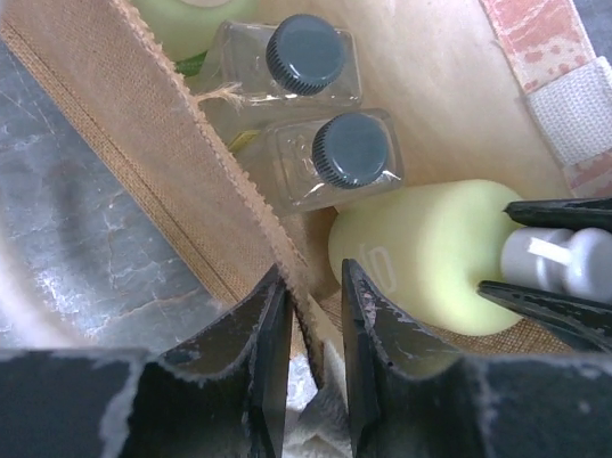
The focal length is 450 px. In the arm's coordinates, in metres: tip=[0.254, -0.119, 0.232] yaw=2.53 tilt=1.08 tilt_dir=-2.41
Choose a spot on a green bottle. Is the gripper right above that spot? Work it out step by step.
Green bottle: at (185, 2)
Going straight down, the gripper lands at: (209, 270)
Gap right in the picture ≈ -0.039 m
Gap up in the picture ≈ 0.131 m
Picture right, in the arm's axes = (cos(yaw), sin(yaw)) = (cos(2.53), sin(2.53)) = (-0.819, 0.574)
Picture up, in the arm's axes = (-sin(yaw), cos(yaw)) = (-0.574, -0.819)
Move = gap right · picture right + gap up · picture up = -0.039 · (-0.819, 0.574) + 0.131 · (-0.574, -0.819) = (-0.043, -0.130) m
Goal = tip + move = (0.254, -0.119) + (-0.043, -0.130) = (0.211, -0.249) m
Length of the move = √((-0.043)² + (-0.130)²) = 0.137 m
Lined up (within 0.02 m)? 0.137 ≥ 0.02, so no
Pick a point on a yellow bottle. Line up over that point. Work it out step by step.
Yellow bottle: at (430, 259)
Going straight down, the gripper lands at: (209, 270)
Gap right in the picture ≈ 0.067 m
Gap up in the picture ≈ 0.003 m
Picture right, in the arm's axes = (cos(yaw), sin(yaw)) = (cos(2.53), sin(2.53)) = (-0.819, 0.574)
Picture up, in the arm's axes = (-sin(yaw), cos(yaw)) = (-0.574, -0.819)
Move = gap right · picture right + gap up · picture up = 0.067 · (-0.819, 0.574) + 0.003 · (-0.574, -0.819) = (-0.057, 0.036) m
Goal = tip + move = (0.254, -0.119) + (-0.057, 0.036) = (0.197, -0.083) m
Length of the move = √((-0.057)² + 0.036²) = 0.067 m
Lined up before the move (within 0.02 m)? 0.067 ≥ 0.02, so no
